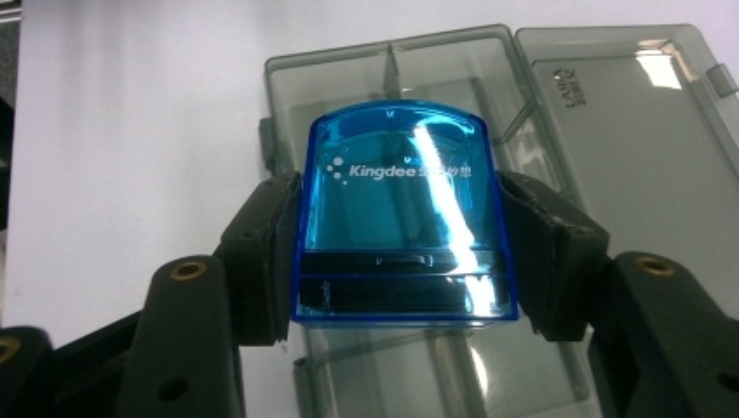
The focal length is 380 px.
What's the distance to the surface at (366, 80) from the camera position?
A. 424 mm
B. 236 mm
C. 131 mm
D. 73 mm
B. 236 mm
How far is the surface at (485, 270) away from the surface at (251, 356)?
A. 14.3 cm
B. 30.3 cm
A. 14.3 cm
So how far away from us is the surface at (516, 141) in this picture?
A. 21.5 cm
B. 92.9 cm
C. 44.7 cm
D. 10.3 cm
A. 21.5 cm
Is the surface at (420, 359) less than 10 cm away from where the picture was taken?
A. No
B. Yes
A. No
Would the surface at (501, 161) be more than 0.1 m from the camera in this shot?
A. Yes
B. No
A. Yes
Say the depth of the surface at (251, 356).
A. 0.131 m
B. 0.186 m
B. 0.186 m
